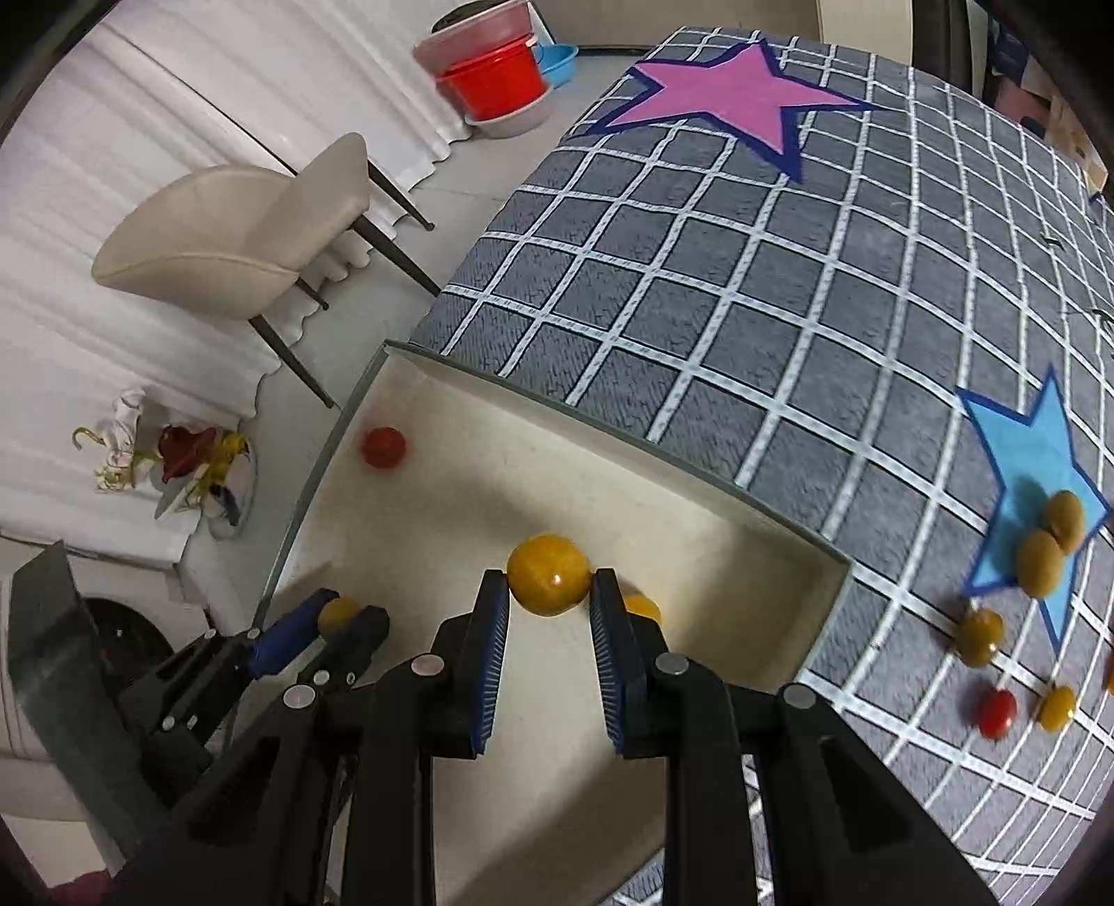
Question: From the camera, how far is the orange fruit at pixel column 547, row 567 (mm)?
Answer: I'd say 114 mm.

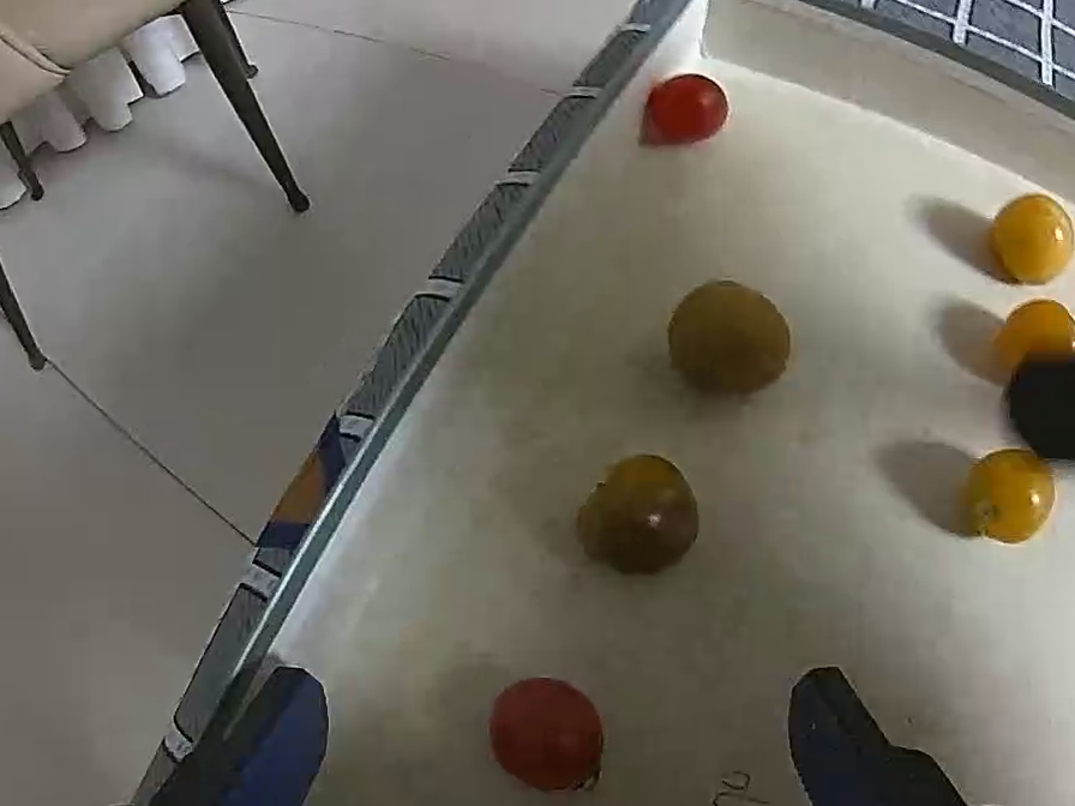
Question: From the camera, how far is the red tomato at pixel column 546, row 729 (mm)?
Answer: I'd say 119 mm.

